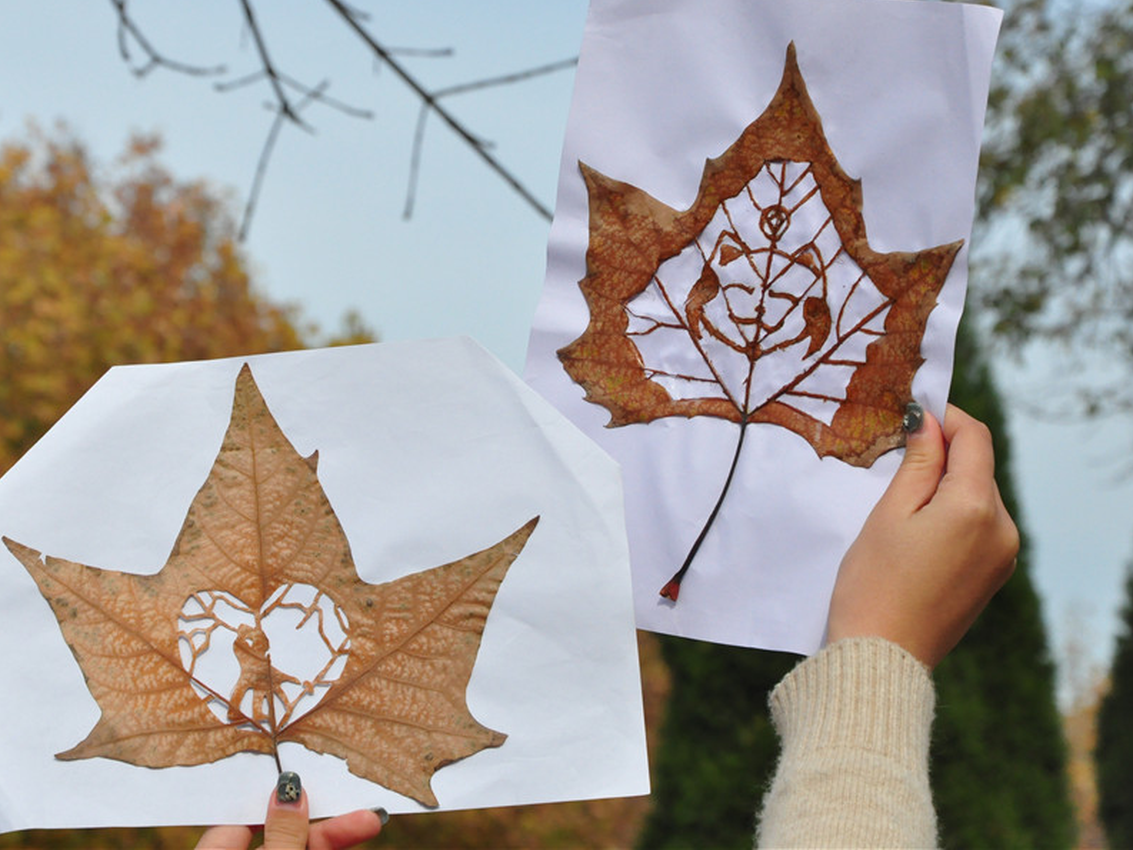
At what distance from the camera does the leaf petiole at x=713, y=515 appear, in inches? Digits only.

25.1

Depth of the knitted sweater cuff at x=857, y=703 from the viewer, in inches? Digits only.

21.9

I want to know how far the dried brown leaf at x=259, y=596 is from the camera. Give it in inches. Digits only.

24.0

Could you estimate how far the paper held by hand at x=297, y=597 is from the camera, in inches? Digits only.

24.0

Compute the depth of the spot at x=939, y=323 in camera coordinates. Give it in inches. Digits only.

24.7

The knitted sweater cuff at x=857, y=703 to the leaf petiole at x=713, y=515, how far, in inches? Digits only.

4.6

How far from the camera would you say the maple leaf at x=755, y=299 is, in inches? Digits only.

25.0

What is the Euclidean distance between the dried brown leaf at x=259, y=596 and the maple leaf at x=755, y=299, in inches? Digits only.

10.6

